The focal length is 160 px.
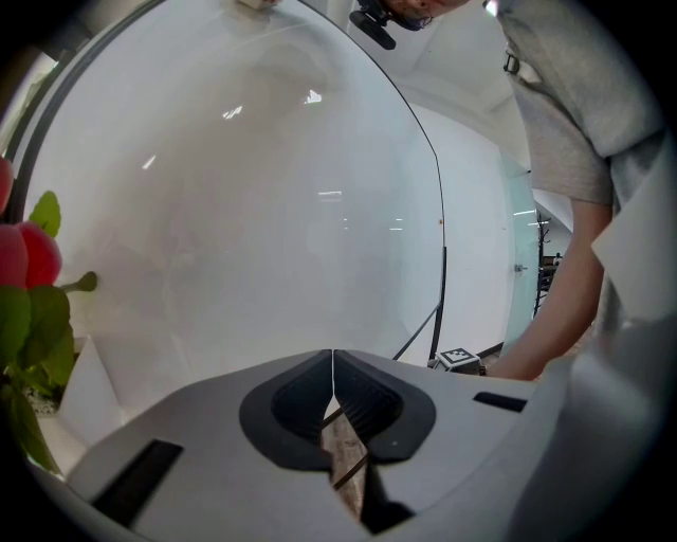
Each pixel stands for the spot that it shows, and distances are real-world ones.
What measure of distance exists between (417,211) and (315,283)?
1.398 feet

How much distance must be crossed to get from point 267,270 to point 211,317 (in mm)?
61

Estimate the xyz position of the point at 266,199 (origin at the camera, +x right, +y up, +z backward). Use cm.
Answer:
(-6.5, 6.6, -13.2)

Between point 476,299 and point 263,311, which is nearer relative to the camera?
point 263,311

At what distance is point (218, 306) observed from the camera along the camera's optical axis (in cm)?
10.8

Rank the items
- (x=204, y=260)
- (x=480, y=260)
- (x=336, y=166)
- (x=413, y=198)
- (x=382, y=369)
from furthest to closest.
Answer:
1. (x=480, y=260)
2. (x=413, y=198)
3. (x=336, y=166)
4. (x=204, y=260)
5. (x=382, y=369)

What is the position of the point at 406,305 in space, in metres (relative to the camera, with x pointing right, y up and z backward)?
(0.188, -0.093, -0.410)

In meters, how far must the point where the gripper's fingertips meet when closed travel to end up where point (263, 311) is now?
0.082

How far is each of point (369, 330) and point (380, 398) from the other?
22.3 cm

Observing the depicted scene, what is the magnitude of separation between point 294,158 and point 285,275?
12.6 centimetres

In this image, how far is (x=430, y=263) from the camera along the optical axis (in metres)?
0.592

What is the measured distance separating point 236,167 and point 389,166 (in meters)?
0.313

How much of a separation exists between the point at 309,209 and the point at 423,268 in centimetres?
49.2

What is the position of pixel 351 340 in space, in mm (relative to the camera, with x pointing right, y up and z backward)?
(22, -108, -237)

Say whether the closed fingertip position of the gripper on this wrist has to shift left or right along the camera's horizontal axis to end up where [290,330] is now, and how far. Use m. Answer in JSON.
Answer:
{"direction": "left", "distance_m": 0.058}

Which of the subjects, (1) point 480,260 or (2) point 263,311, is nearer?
(2) point 263,311

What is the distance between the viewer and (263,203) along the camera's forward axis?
0.131 metres

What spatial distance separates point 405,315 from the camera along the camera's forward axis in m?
0.410

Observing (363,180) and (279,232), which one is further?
(363,180)

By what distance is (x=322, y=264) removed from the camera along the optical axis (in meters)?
0.186

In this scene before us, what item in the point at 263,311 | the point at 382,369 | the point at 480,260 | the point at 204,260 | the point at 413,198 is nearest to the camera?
the point at 382,369

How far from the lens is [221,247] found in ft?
0.356

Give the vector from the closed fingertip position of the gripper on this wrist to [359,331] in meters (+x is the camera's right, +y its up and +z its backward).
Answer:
(0.027, -0.046, -0.140)

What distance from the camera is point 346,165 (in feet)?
0.672

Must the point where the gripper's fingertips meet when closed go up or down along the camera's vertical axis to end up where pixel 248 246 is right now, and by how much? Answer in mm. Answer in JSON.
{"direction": "up", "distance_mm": 75}

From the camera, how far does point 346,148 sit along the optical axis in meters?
0.203

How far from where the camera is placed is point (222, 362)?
108mm
